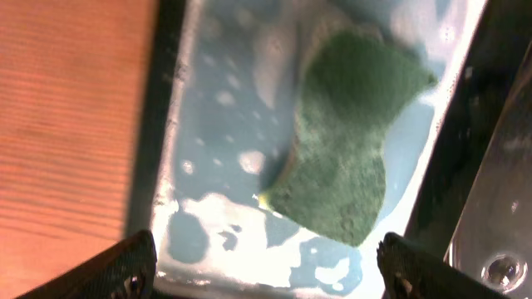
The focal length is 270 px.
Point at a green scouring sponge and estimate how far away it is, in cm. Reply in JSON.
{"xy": [362, 81], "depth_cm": 14.4}
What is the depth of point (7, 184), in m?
0.178
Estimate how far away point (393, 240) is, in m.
0.087
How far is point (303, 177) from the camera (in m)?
0.159
